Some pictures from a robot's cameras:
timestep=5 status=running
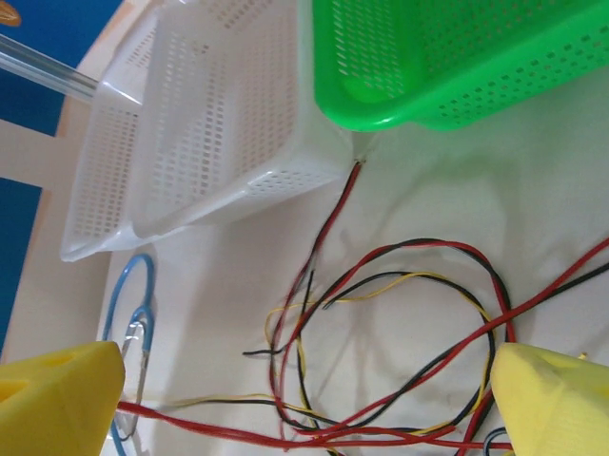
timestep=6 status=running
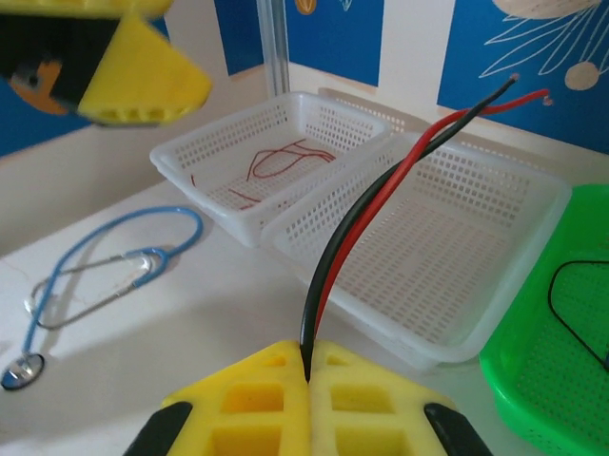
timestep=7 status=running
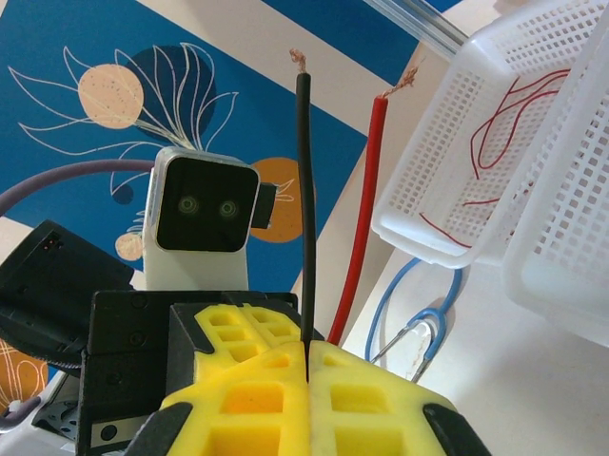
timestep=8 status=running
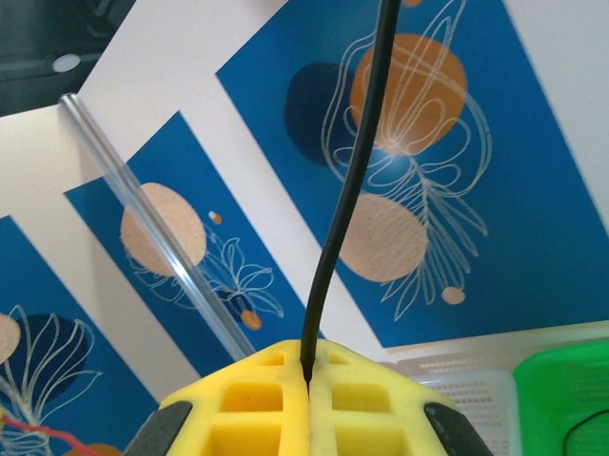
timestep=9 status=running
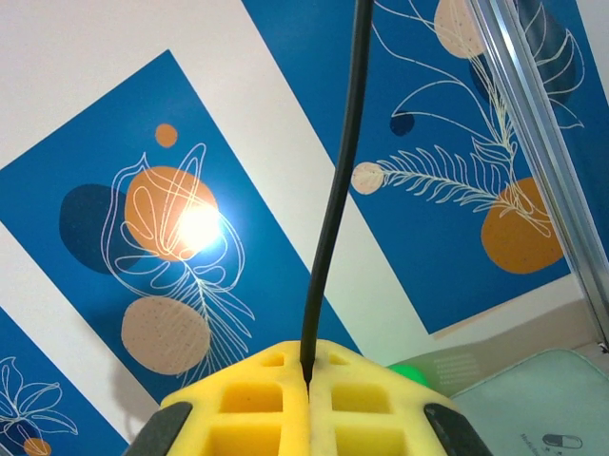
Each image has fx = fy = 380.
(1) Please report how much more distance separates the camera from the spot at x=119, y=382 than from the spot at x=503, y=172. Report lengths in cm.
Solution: approx. 17.4 cm
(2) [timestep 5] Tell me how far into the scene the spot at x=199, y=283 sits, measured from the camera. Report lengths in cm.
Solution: approx. 47.9 cm
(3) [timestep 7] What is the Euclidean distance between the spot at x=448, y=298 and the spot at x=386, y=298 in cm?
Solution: approx. 15.3 cm
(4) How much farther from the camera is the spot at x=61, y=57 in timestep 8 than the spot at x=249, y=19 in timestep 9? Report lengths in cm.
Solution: 263.0 cm
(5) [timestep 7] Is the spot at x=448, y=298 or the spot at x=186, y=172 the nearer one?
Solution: the spot at x=186, y=172
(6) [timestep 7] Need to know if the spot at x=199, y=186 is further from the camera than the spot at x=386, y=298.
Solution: no
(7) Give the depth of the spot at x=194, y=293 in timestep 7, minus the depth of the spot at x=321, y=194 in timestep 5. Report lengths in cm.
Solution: -19.8 cm
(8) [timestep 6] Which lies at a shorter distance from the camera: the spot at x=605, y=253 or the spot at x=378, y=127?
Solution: the spot at x=605, y=253
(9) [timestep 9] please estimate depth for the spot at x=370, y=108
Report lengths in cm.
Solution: approx. 54.2 cm
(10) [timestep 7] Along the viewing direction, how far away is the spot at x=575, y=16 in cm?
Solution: approx. 43.9 cm
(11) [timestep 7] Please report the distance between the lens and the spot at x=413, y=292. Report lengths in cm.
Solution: approx. 60.4 cm
